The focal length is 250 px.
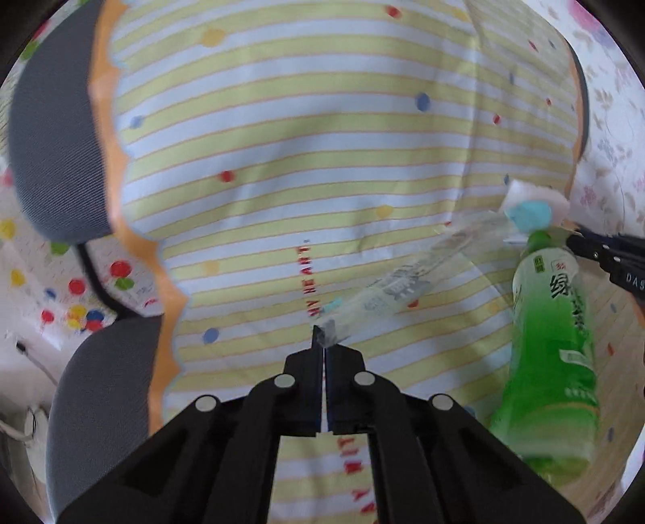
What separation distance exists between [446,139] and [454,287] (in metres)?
0.129

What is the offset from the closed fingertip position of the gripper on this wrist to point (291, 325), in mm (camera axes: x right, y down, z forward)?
(-23, 7, 57)

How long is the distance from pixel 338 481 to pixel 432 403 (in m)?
0.094

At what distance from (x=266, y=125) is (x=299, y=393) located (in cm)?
14.6

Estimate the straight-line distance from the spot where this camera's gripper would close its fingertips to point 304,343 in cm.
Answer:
5.0

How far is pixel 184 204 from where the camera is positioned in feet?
0.502

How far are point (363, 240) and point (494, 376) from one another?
0.161 meters

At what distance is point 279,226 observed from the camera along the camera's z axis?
0.197 meters

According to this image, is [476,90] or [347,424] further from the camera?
[476,90]

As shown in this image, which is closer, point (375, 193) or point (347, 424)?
point (347, 424)

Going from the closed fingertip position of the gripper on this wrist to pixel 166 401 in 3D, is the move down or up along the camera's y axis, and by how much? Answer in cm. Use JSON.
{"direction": "down", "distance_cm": 6.5}

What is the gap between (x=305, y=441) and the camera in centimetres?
12.6

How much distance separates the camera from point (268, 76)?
0.115 metres

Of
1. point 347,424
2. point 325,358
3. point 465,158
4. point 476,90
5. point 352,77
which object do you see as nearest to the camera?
point 347,424

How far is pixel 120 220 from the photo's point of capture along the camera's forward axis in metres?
0.142

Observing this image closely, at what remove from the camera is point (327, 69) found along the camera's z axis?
117 millimetres

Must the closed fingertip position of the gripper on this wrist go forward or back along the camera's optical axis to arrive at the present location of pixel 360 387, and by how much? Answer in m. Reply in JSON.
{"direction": "back", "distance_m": 0.057}

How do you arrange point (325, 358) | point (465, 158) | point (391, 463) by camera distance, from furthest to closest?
point (465, 158) > point (325, 358) > point (391, 463)

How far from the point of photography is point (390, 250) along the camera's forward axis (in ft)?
0.769

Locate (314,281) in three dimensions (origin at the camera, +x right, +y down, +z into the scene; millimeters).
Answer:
(-7, 9, 220)

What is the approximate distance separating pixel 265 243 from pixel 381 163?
114 millimetres

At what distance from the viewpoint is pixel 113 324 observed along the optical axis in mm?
195

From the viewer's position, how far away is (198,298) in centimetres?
21.3

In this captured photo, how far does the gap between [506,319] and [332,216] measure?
172 millimetres

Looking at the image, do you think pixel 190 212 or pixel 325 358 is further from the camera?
pixel 190 212

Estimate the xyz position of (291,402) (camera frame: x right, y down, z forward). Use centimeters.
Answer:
(-1.0, 4.2, 7.2)

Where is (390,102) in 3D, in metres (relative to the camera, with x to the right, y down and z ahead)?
(0.047, -0.118, 0.139)
